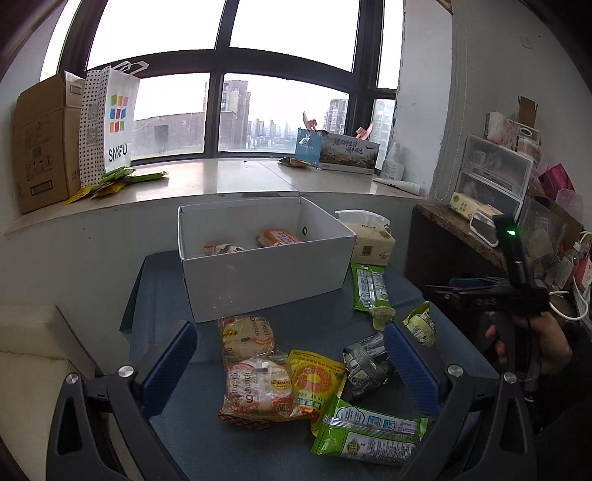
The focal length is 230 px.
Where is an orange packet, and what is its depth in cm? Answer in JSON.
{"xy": [279, 237], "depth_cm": 48.0}
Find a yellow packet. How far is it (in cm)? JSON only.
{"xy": [315, 381], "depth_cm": 25.0}
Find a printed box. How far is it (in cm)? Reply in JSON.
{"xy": [340, 152], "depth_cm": 84.6}
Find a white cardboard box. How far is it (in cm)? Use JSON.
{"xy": [266, 274], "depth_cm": 33.6}
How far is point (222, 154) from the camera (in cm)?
92.5
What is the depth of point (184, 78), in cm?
66.7
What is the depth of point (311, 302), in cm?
40.3
